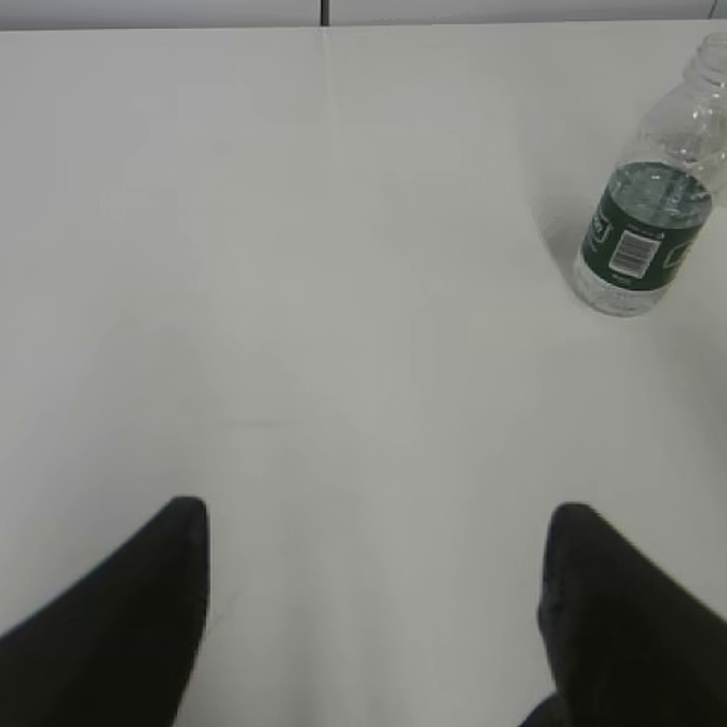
Euclidean distance, fingertips → the bottle at (647, 199)? approximately 333mm
